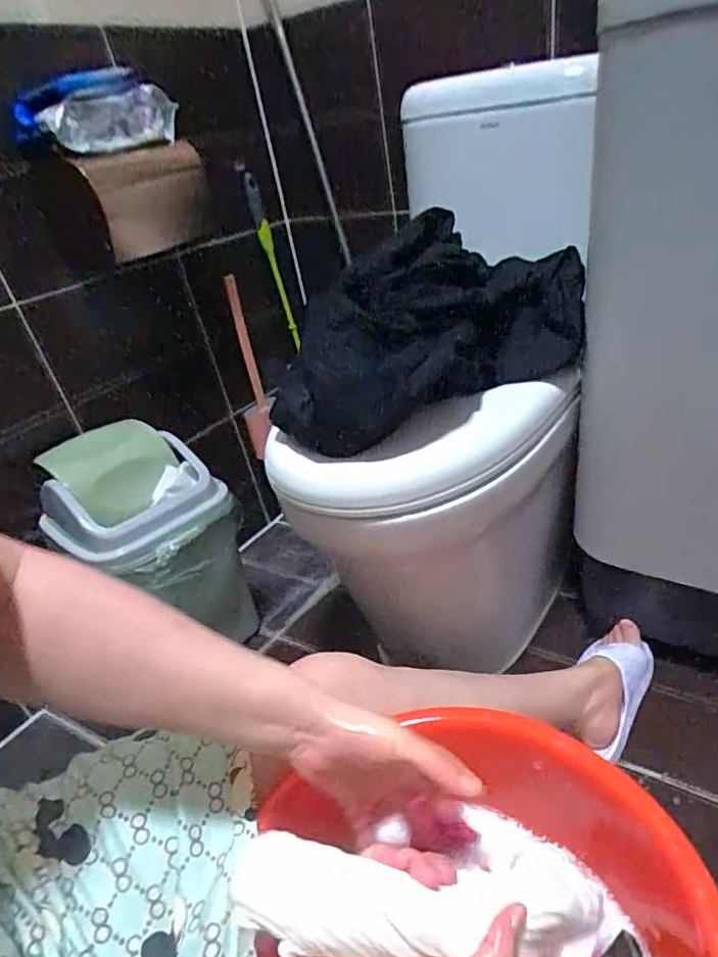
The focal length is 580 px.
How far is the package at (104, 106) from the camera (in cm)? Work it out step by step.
Edge pixels: (14, 129), (178, 106)
True size ≈ 23.2 cm
Apparent size = √((178 - 14)² + (129 - 106)²) = 166 px
Distance from the camera = focal length × true size / apparent size = 580 × 23.2 / 166 = 81.1 cm
